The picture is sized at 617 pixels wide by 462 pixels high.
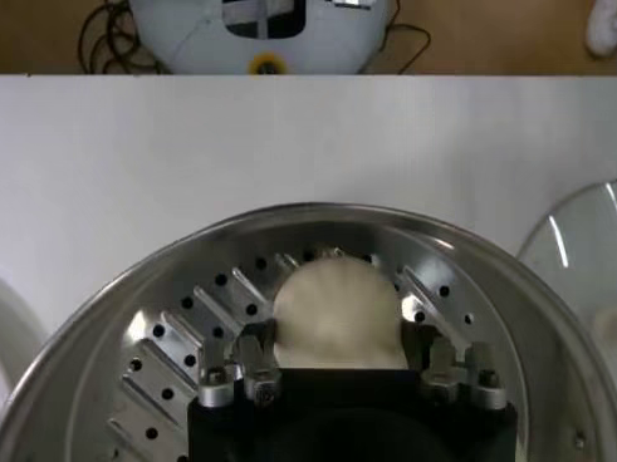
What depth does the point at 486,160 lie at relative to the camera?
41.7cm

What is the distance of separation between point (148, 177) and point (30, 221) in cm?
10.7

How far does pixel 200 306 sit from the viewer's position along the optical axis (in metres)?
0.239

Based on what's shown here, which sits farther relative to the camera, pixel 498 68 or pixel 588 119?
pixel 498 68

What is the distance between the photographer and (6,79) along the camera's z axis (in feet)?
1.174

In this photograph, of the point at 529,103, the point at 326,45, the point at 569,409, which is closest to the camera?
the point at 569,409

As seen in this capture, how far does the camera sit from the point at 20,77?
360mm

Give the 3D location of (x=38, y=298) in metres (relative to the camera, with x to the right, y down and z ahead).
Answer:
(-0.238, 0.059, 0.366)

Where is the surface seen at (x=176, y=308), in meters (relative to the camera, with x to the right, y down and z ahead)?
(-0.076, 0.044, 0.237)

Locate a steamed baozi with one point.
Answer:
(336, 314)

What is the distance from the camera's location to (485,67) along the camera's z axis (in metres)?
1.170

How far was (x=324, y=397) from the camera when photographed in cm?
14.9

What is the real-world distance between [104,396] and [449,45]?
1.222 metres

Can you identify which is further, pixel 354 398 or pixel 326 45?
pixel 326 45

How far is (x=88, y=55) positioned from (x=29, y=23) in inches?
6.27

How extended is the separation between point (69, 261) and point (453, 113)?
0.389 meters

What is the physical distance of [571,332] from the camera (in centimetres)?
18.9

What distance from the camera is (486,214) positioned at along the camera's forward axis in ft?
1.369
